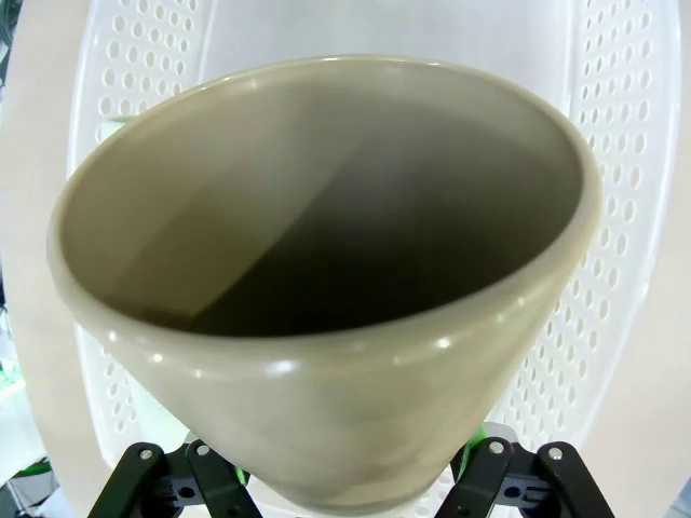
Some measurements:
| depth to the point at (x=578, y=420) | 121mm |
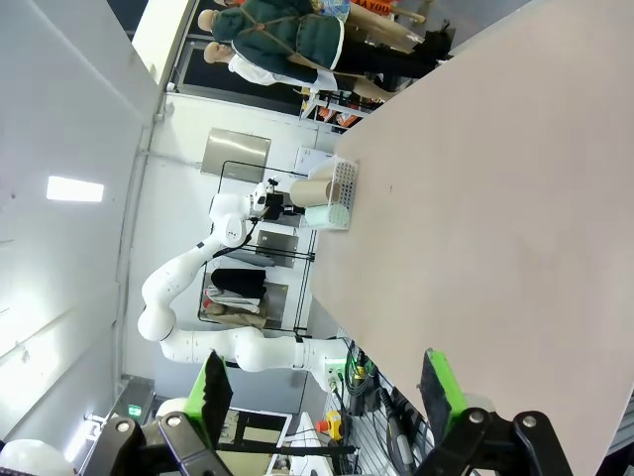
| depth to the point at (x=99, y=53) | 2070mm |
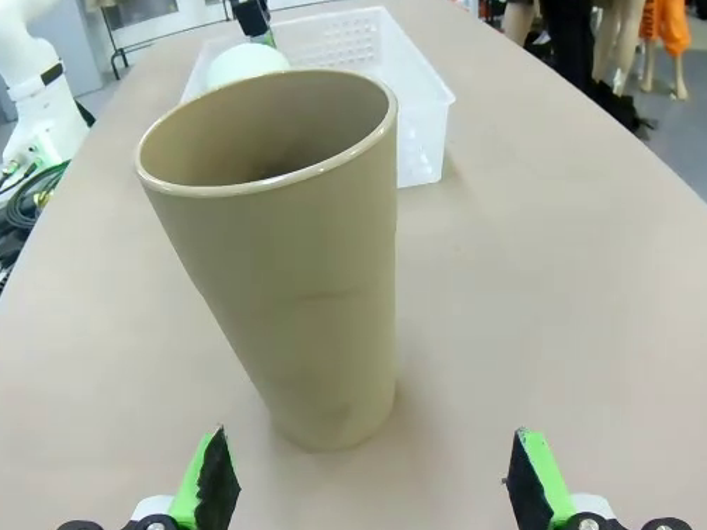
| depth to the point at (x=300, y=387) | 195mm |
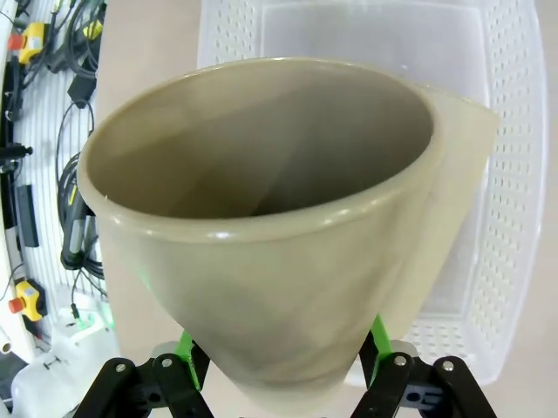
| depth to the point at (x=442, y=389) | 84mm |
